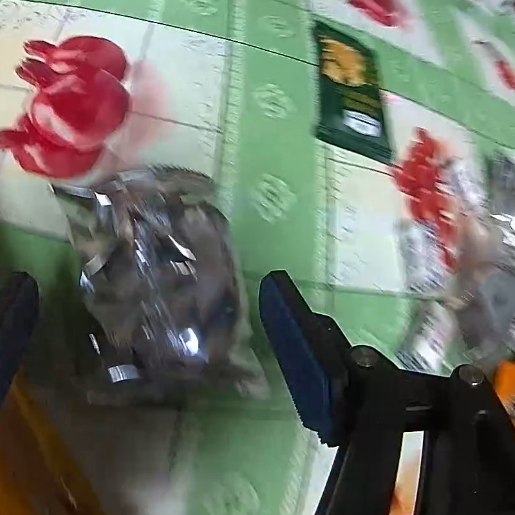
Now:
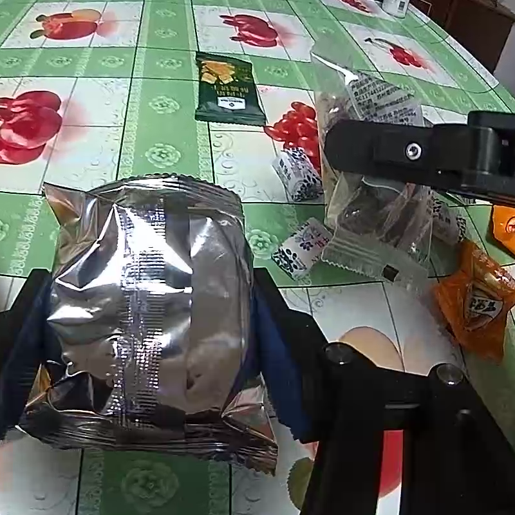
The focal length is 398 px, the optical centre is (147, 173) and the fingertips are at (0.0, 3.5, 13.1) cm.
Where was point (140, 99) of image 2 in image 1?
[242, 83]
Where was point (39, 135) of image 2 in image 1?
[95, 126]
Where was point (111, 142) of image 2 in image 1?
[201, 159]
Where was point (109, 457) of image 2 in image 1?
out of view
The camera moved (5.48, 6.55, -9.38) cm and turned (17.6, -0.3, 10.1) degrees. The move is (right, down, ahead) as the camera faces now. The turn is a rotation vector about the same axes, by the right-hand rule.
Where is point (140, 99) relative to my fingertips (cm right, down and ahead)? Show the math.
Same point in image 1: (242, 83)
Lens distortion: small
Without the rotation = (242, 83) rotated by (-17.6, 0.3, -10.1) degrees = (235, 191)
Parallax in x = 235 - 140 = 95 px
Pixels from centre = 235 - 147 = 88 px
Depth = (focal length * move right - pixels from centre * move ahead) / parallax = (398 * 5.48 - 88 * (-9.38)) / 95 = (2181.04 - (-825.44)) / 95 = 3006.48 / 95 = 31.6 cm
Right of the camera = (x - centre x) * depth / focal length = (140 - 147) * 31.6 / 398 = -0.6 cm
Down from the camera = (y - centre y) * depth / focal length = (99 - 173) * 31.6 / 398 = -5.9 cm
From the fingertips = (right, down, depth) - fingertips = (-0.6, -5.9, 31.6) - (0.0, 3.5, 13.1) = (-0.6, -9.4, 18.5) cm
Would the fingertips close on that exact spot? no
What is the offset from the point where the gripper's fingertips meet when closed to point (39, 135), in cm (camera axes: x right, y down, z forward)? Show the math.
Same point in image 1: (95, 126)
Lens distortion: small
Without the rotation = (95, 126) rotated by (-17.6, 0.3, -10.1) degrees = (100, 259)
Parallax in y = 259 - 135 = 124 px
Pixels from centre = 259 - 173 = 86 px
Depth = (focal length * move down - pixels from centre * move ahead) / parallax = (398 * 6.55 - 86 * (-9.38)) / 124 = (2606.9 - (-806.68)) / 124 = 3413.58 / 124 = 27.5 cm
Right of the camera ~ -7.7 cm
Down from the camera ~ -2.7 cm
From the fingertips = (right, down, depth) - fingertips = (-7.7, -2.7, 27.5) - (0.0, 3.5, 13.1) = (-7.7, -6.2, 14.4) cm
Would the fingertips close on that exact spot? no
